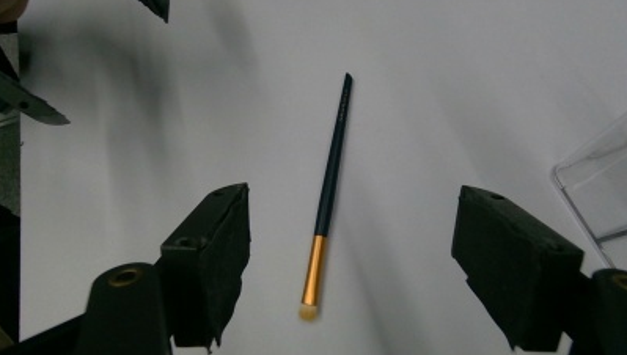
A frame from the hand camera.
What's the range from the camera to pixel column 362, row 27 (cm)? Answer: 24.3 cm.
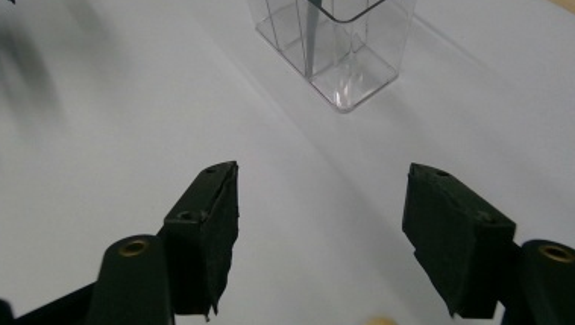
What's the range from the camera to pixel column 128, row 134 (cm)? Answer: 27.6 cm.
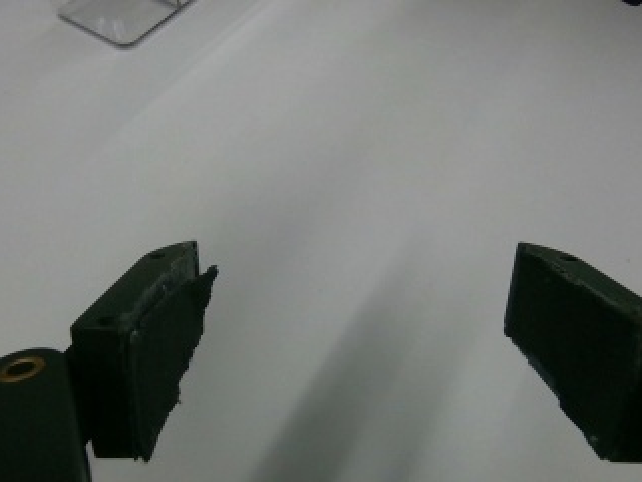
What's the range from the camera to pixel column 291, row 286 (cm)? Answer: 17.4 cm.
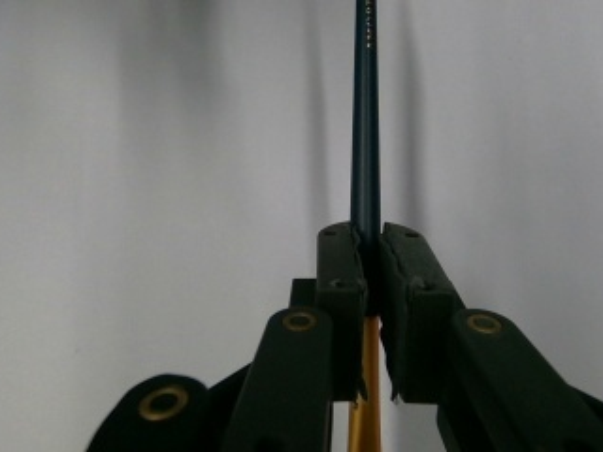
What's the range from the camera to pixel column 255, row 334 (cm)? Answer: 14.6 cm.
